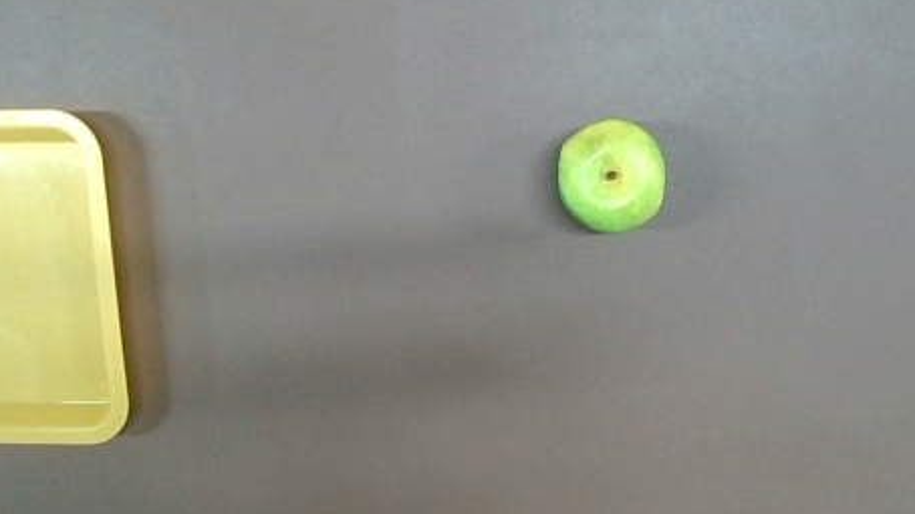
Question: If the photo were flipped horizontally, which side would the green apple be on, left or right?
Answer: Left.

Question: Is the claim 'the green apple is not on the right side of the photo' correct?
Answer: No.

